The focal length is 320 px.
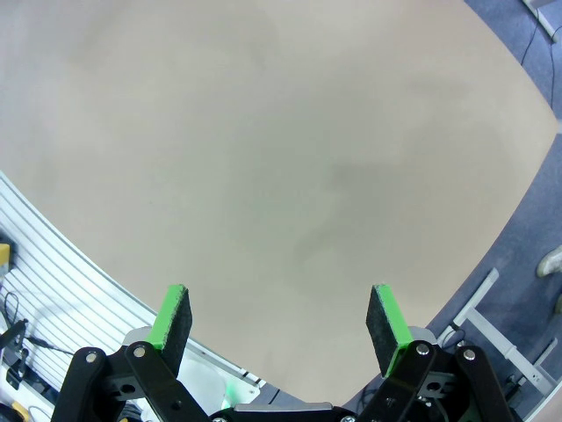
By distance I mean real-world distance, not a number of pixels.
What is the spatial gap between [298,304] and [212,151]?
8.56 inches

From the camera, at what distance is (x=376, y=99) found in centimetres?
34.8

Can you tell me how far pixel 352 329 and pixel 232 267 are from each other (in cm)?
18.3

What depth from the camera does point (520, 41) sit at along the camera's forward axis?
1111 millimetres

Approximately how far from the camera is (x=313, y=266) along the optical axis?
0.387 meters

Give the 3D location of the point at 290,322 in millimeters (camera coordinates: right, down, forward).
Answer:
(11, 138, 404)

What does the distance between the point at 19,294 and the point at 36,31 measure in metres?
0.566

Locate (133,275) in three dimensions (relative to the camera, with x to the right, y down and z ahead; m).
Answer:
(-0.197, 0.078, 0.389)

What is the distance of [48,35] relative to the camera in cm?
32.2

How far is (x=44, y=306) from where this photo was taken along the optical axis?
0.545 meters

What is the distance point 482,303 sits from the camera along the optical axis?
53.31 inches

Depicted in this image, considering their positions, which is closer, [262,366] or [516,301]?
[262,366]

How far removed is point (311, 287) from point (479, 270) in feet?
4.284

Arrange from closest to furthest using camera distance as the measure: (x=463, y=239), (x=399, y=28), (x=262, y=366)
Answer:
(x=399, y=28), (x=463, y=239), (x=262, y=366)

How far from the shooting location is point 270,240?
0.380 metres

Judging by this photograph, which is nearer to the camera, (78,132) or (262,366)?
(78,132)

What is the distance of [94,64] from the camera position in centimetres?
33.4

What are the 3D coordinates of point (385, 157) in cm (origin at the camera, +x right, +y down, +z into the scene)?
(12.4, -7.0, 36.1)

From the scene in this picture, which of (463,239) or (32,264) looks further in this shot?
(32,264)

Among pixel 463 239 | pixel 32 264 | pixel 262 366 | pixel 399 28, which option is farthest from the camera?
pixel 32 264

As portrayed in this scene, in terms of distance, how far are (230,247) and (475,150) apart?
13.45 inches

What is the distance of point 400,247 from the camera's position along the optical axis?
1.260 feet

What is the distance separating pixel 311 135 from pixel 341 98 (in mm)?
57
